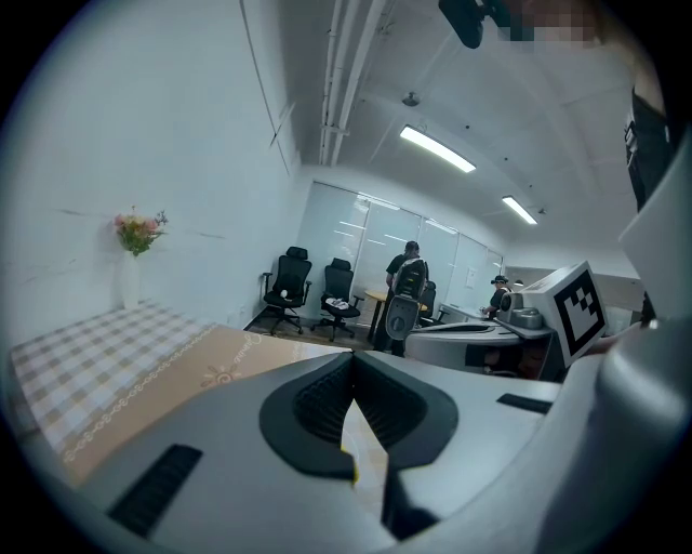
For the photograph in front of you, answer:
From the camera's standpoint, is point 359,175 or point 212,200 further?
point 359,175

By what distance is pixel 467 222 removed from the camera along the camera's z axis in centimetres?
312.7

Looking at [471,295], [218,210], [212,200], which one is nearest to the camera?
[212,200]

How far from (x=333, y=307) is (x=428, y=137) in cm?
251.5

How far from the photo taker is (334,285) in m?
2.533

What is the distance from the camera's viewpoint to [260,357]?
406mm

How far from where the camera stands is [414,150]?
2465 mm

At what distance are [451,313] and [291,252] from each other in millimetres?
3088

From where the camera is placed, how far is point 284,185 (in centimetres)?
195.7

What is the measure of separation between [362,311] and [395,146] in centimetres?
297.1

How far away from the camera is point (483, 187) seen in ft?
9.163

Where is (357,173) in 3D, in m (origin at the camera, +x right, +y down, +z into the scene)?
(0.141, -1.774, 2.636)

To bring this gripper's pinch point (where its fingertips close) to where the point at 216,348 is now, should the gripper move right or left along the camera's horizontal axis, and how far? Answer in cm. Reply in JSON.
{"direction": "left", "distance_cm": 38.8}

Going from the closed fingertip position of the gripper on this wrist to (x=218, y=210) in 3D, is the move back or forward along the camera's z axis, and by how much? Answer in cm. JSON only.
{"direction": "forward", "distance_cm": 71.7}

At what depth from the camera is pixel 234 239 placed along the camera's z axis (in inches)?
44.06

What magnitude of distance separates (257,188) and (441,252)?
3.241 m

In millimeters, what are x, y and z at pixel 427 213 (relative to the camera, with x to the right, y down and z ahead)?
(1543, -1180, 2939)

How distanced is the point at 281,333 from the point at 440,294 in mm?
2965

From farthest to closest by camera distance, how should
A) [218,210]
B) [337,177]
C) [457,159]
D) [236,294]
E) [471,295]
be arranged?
[471,295], [337,177], [457,159], [236,294], [218,210]

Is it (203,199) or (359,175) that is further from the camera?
(359,175)

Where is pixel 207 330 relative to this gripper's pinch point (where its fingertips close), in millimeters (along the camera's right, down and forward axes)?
(-481, 137, 315)

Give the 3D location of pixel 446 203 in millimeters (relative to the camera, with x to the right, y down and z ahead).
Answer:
(2029, -1462, 2992)

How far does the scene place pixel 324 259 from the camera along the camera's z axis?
104.82 inches

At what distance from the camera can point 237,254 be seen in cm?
122.6

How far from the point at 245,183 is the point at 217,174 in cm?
37.1

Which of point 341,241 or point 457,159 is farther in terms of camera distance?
point 341,241

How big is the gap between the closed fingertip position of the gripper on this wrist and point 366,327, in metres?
2.864
